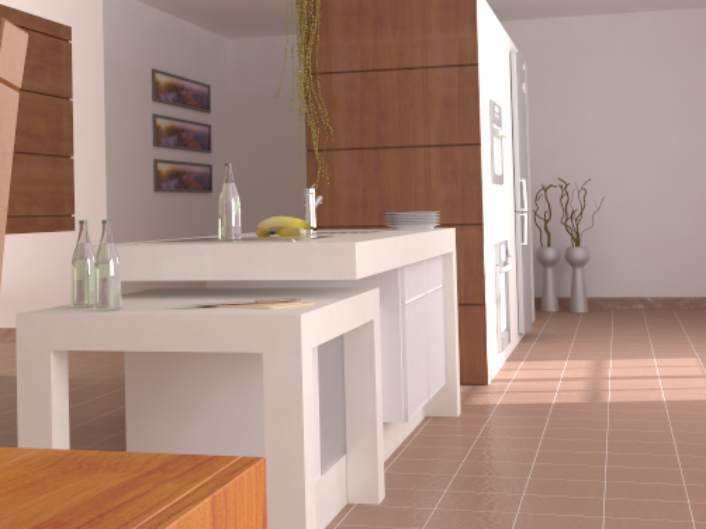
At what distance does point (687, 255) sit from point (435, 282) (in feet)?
20.0

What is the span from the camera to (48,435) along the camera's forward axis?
3079 millimetres

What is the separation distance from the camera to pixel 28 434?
122 inches

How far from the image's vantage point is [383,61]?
6.39 meters

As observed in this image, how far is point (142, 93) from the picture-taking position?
364 inches

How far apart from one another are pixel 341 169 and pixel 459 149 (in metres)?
0.61

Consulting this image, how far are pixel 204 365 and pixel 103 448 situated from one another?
1442 millimetres

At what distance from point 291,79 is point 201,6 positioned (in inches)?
76.0

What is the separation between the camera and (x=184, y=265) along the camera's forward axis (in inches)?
137

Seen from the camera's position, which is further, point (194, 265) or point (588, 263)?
point (588, 263)

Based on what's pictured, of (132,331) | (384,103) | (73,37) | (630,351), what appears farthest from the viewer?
(73,37)

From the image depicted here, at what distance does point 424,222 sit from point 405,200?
1164 mm

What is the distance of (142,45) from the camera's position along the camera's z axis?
9259mm

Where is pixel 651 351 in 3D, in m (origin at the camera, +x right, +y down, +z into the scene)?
(1.77, 0.51, 7.77)

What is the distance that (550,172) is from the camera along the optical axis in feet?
35.8

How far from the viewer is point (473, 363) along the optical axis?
6380 millimetres

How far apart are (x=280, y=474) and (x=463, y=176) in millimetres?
3581

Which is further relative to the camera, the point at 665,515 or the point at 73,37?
the point at 73,37

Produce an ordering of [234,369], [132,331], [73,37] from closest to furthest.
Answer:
[132,331], [234,369], [73,37]

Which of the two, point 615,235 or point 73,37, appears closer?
point 73,37

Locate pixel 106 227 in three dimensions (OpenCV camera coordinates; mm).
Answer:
(-625, -93, 3125)

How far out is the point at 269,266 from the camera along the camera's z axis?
3.44 m

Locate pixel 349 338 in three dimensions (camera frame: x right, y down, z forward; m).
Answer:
(-0.01, 0.22, 3.84)
